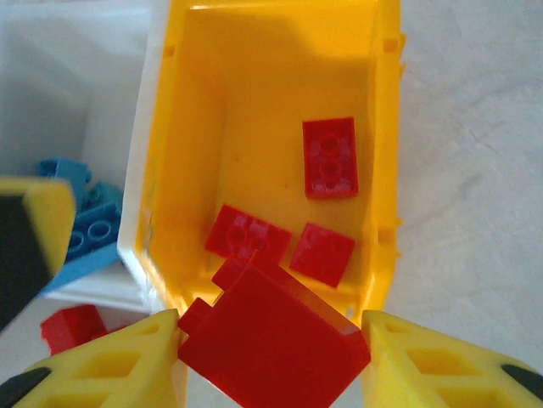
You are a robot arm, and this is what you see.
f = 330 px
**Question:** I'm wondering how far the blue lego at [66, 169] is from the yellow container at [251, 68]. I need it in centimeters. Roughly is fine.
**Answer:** Going straight from the yellow container at [251, 68] to the blue lego at [66, 169] covers 14 centimeters.

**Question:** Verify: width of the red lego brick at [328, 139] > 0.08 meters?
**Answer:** No.

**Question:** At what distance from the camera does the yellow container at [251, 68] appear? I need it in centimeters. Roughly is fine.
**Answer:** The range from the camera to the yellow container at [251, 68] is 23 centimeters.

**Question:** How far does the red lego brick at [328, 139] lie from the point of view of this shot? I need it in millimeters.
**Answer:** Measured from the camera, the red lego brick at [328, 139] is 209 millimeters away.

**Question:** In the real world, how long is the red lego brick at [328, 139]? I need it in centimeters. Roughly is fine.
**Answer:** The object referred to as the red lego brick at [328, 139] is roughly 5 centimeters long.

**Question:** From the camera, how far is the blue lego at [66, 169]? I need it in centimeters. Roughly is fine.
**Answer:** The depth of the blue lego at [66, 169] is 22 centimeters.

